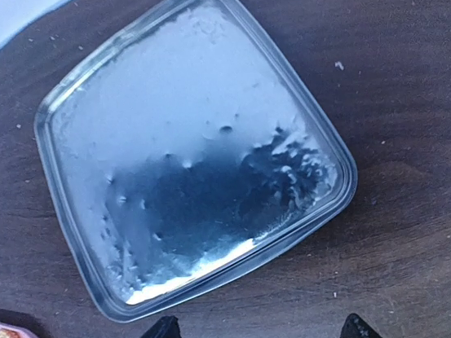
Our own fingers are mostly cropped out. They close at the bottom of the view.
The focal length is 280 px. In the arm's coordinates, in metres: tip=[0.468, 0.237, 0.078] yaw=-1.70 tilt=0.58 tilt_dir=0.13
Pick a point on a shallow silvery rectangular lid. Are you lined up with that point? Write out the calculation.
Shallow silvery rectangular lid: at (189, 158)
Spot straight below the gripper: (275, 293)
Offset right in the image: about -0.050 m
Offset up in the image: about 0.079 m
Image right, in the arm's axes = (cos(yaw), sin(yaw)) = (cos(-1.70), sin(-1.70)) = (-0.129, -0.992)
Image up, in the arm's axes = (-sin(yaw), cos(yaw)) = (0.992, -0.129)
Move = offset right * image right + offset up * image up = -0.050 * (-0.129, -0.992) + 0.079 * (0.992, -0.129) = (0.085, 0.039) m
Target = tip + move = (0.468, 0.237) + (0.085, 0.039) = (0.553, 0.276) m
Distance to move = sqrt(0.085^2 + 0.039^2) = 0.094 m
Lined up (within 0.02 m)? 0.094 >= 0.02, so no
